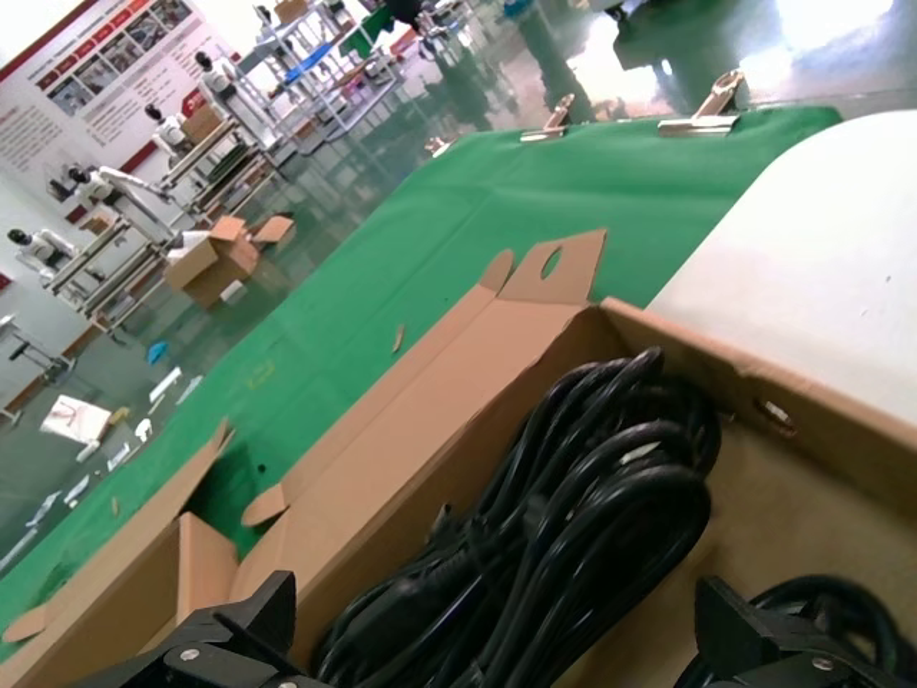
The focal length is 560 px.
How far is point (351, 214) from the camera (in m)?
4.002
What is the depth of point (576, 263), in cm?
32.2
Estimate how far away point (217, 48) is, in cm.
637.0
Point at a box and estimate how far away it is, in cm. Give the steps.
Position in the image: (224, 258)
Endpoints: (185, 293), (245, 238)
Apparent size = √((245 - 185)² + (293 - 238)²) = 81 px
Real size ≈ 60.1 cm
Distance from the camera = focal length × real size / apparent size = 560 × 60.1 / 81 = 415.5 cm
